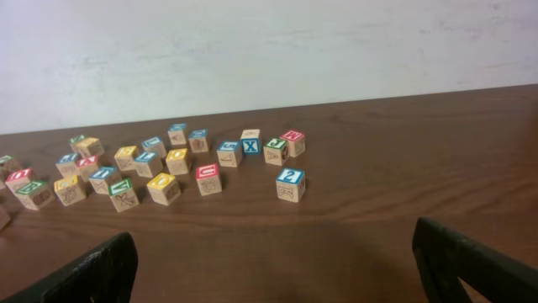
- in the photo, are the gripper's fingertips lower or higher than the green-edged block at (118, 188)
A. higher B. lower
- B
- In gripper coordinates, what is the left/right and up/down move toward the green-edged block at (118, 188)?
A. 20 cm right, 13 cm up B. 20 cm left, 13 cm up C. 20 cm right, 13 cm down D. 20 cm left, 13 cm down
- D
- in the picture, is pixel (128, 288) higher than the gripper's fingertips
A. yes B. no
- B
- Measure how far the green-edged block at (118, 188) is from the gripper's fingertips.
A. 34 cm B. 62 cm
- A
